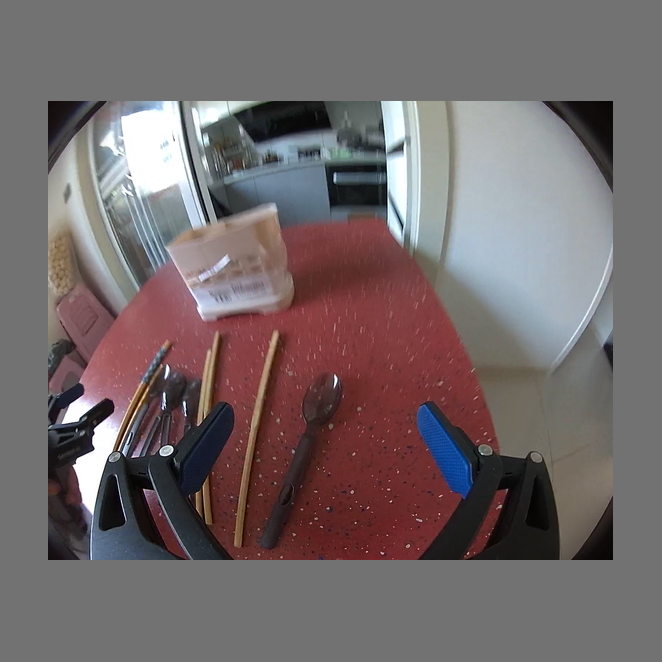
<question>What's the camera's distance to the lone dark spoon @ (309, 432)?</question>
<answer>178 millimeters</answer>
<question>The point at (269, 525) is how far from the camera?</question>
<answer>120 millimeters</answer>
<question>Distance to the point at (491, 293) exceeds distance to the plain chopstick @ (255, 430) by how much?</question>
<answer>301 millimeters</answer>
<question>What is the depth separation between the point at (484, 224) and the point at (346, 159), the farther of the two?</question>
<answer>975 millimeters</answer>
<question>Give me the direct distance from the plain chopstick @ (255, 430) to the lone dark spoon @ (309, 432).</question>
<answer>51 millimeters</answer>
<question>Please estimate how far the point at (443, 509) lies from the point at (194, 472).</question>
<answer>174 millimeters</answer>
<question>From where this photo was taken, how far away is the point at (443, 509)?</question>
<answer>114 millimeters</answer>
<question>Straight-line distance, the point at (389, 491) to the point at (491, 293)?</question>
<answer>613 millimeters</answer>
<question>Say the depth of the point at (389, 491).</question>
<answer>135 millimeters</answer>
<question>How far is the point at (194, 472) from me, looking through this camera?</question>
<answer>61 millimeters</answer>
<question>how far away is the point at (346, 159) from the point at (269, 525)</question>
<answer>2076 millimeters</answer>
